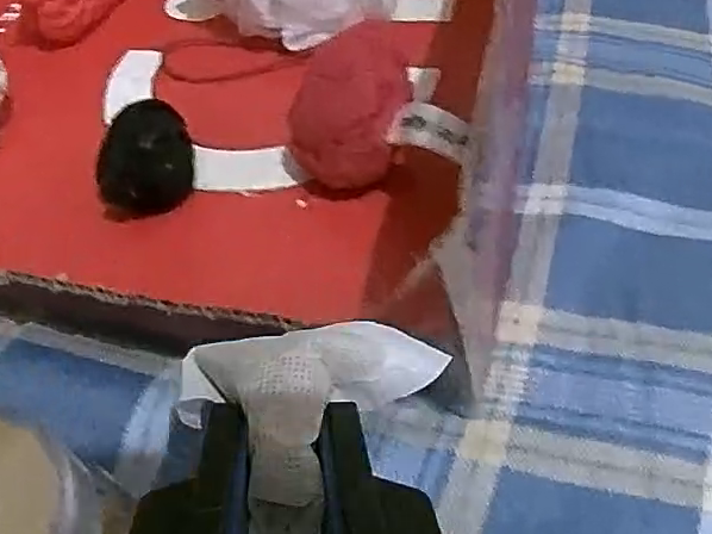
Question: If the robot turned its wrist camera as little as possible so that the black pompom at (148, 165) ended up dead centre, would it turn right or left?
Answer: left

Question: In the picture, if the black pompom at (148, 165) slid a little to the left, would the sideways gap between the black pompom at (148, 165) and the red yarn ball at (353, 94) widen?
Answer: yes

